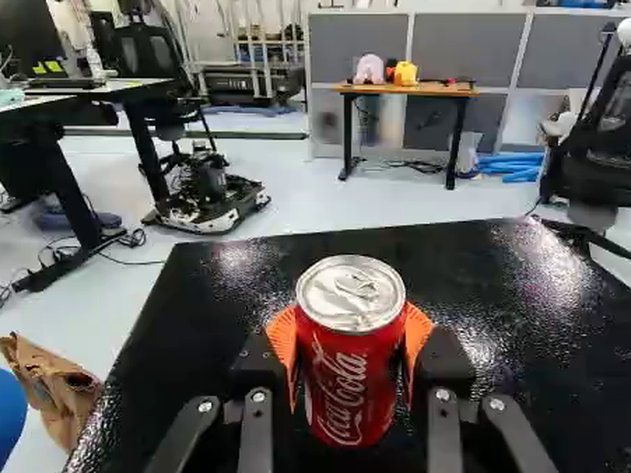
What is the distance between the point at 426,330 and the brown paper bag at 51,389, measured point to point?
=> Estimated: 112.0 cm.
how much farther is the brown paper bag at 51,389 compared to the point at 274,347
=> Around 76.2 cm deeper.
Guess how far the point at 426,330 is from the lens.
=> It's roughly 15.9 cm from the lens.
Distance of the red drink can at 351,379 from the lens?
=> I'd estimate 15.5 cm.
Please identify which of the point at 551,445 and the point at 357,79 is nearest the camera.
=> That would be the point at 551,445.
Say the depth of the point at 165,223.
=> Depth: 214.8 cm.
